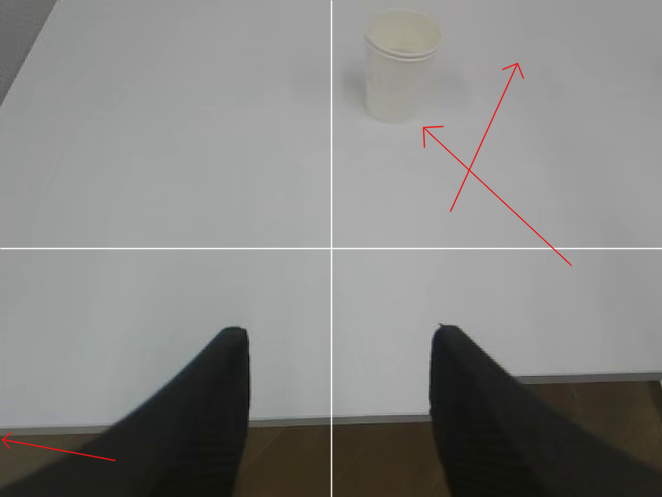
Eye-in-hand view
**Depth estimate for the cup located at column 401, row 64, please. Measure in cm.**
45.3

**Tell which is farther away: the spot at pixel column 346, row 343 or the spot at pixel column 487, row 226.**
spot at pixel column 487, row 226

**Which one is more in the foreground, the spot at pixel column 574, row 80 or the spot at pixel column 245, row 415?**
spot at pixel column 245, row 415

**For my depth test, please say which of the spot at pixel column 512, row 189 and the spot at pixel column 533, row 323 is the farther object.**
spot at pixel column 512, row 189

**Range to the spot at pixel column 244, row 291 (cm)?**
39.0

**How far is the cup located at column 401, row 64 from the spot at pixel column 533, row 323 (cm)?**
24.5

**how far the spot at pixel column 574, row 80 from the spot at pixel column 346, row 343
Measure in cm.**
40.6

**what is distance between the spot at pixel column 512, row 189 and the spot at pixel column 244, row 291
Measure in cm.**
25.7

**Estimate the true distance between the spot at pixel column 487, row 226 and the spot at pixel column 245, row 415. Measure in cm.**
36.0

